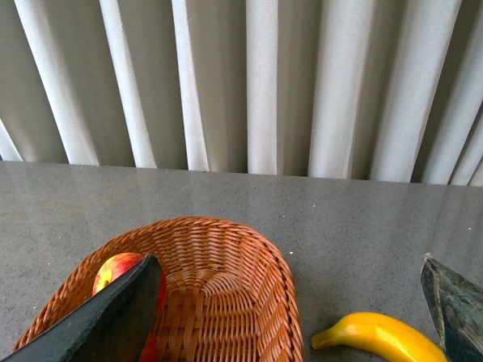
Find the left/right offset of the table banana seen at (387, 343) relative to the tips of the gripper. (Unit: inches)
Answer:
4.7 in right or so.
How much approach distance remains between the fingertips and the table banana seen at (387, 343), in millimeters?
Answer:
I'd say 126 mm.
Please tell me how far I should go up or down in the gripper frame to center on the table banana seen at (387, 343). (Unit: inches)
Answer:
Shift 8.5 in down.
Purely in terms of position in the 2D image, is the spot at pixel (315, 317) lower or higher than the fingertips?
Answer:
In the 2D image, the spot at pixel (315, 317) appears lower than the fingertips.
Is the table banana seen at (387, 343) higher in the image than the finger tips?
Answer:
No.
